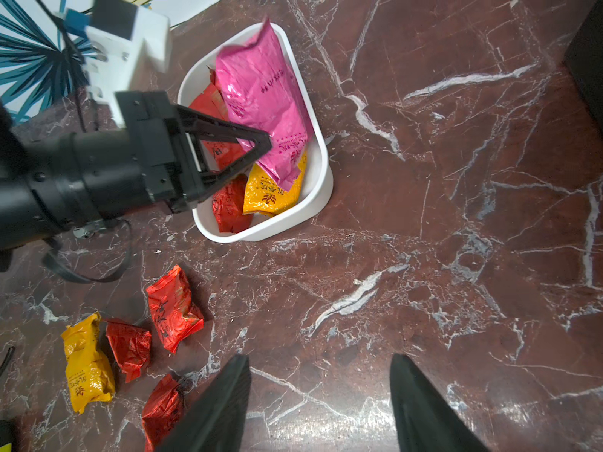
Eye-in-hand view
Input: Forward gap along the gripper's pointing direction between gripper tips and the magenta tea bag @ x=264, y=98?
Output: 217 millimetres
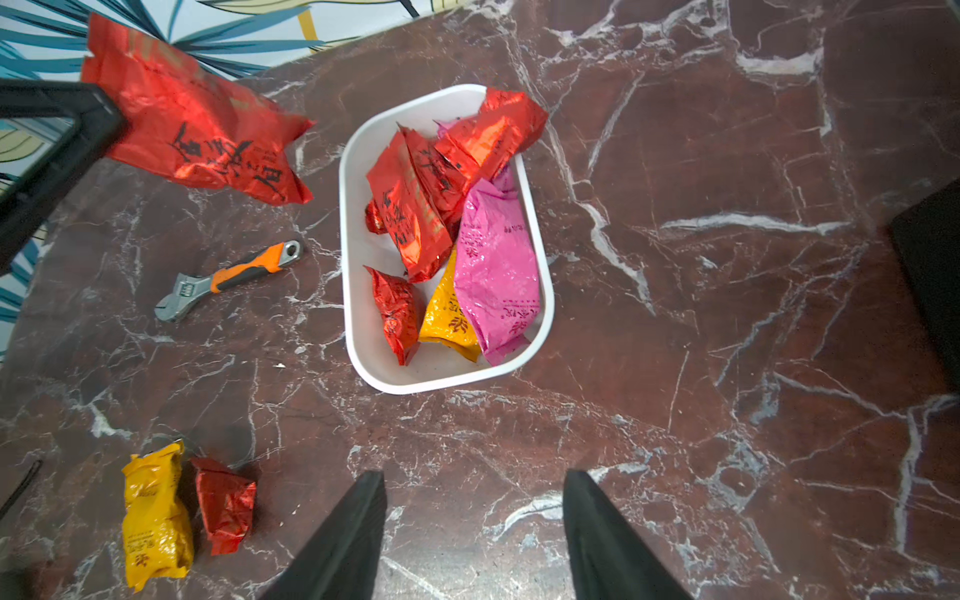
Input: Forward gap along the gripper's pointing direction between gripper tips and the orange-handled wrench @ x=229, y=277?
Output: 290 millimetres
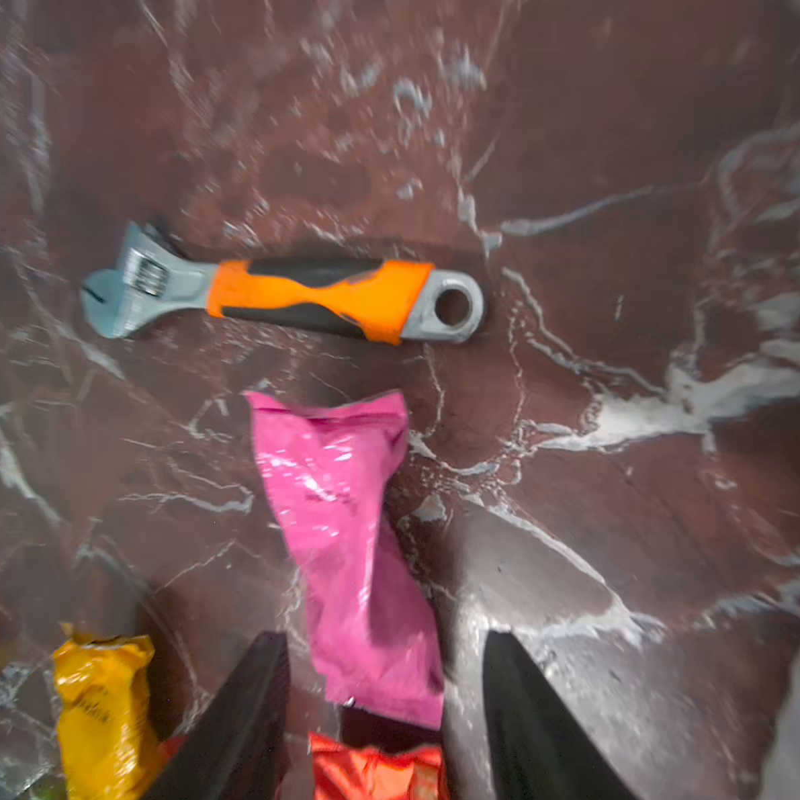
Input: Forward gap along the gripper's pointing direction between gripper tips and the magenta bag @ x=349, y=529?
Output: 48 millimetres
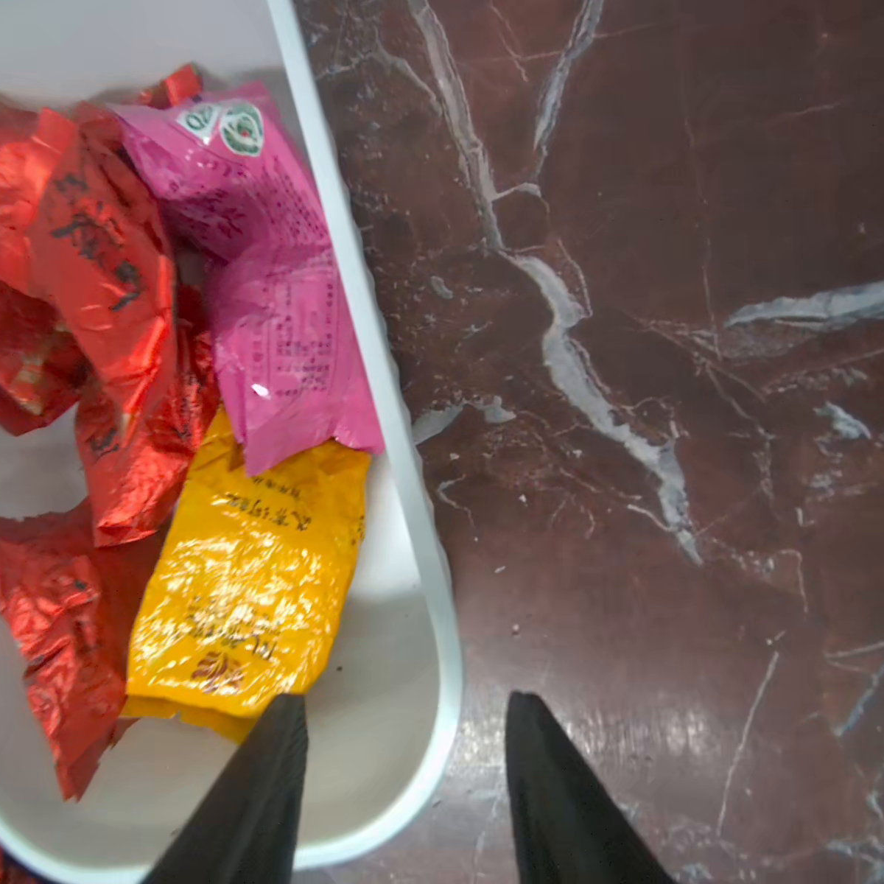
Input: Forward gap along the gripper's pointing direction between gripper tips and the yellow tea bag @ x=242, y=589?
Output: 58 millimetres
